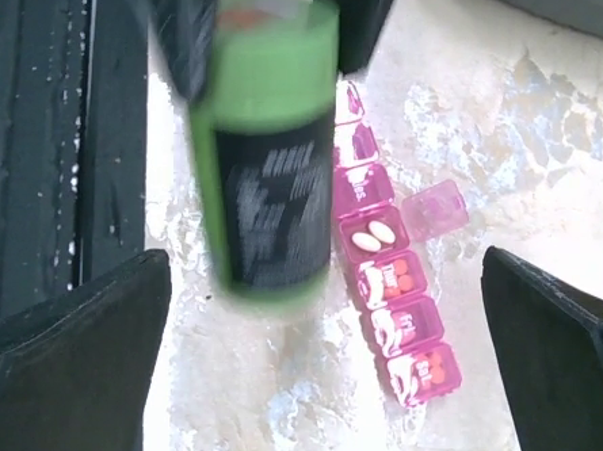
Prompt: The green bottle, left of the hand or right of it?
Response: left

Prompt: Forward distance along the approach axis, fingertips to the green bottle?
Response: 1.2 inches

